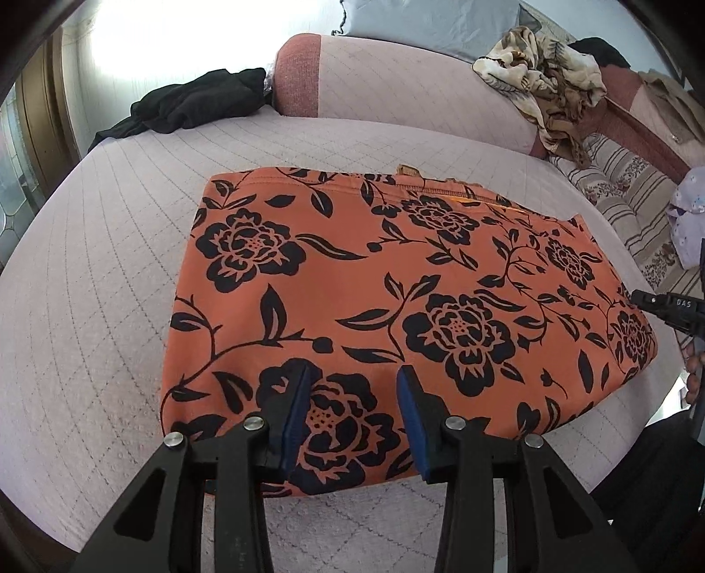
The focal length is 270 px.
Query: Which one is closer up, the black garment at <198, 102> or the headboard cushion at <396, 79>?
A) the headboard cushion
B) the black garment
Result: B) the black garment
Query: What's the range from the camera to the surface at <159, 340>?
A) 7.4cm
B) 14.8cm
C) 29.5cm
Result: B) 14.8cm
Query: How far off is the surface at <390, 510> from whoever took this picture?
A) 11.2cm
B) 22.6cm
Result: A) 11.2cm
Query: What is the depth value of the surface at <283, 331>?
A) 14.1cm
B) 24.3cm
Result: A) 14.1cm
